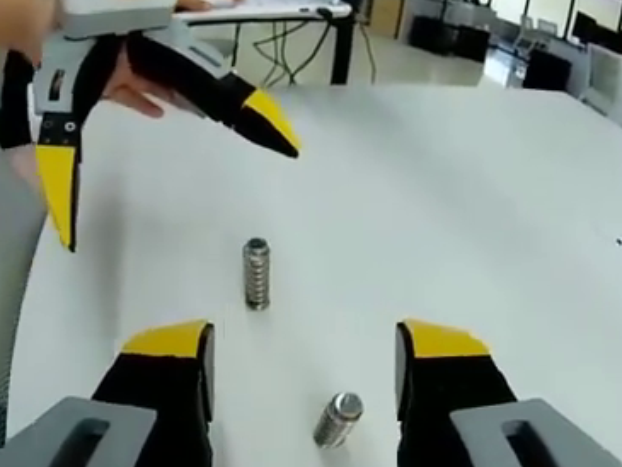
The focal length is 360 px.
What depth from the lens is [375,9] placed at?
416.8cm

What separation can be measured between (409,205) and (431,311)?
0.131 metres

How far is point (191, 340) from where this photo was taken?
0.319 feet

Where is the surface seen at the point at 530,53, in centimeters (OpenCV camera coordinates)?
(286.3, -213.0, 355.2)

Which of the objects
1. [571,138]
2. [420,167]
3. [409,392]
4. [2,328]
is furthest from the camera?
[571,138]

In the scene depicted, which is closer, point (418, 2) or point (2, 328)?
point (2, 328)

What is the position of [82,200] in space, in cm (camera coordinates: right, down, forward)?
(-22.0, -2.4, 29.9)

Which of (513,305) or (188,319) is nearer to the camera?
(188,319)

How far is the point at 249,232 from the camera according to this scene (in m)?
0.298

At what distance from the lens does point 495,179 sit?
41.0cm

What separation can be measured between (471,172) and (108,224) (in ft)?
1.334

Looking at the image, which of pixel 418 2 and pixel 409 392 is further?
pixel 418 2

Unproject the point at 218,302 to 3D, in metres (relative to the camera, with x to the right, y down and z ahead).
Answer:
(-0.062, 0.049, 0.241)

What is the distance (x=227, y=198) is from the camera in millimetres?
330

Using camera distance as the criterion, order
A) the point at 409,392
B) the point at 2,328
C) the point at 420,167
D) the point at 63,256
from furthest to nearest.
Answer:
the point at 420,167, the point at 63,256, the point at 2,328, the point at 409,392

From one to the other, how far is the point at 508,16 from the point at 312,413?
6145 millimetres

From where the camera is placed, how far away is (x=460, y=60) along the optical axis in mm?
4163

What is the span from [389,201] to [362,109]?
24.3cm

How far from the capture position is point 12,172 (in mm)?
243

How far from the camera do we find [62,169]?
0.459ft

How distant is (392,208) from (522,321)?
16.4 cm

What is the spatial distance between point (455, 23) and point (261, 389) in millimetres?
5291

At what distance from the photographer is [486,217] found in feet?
1.135
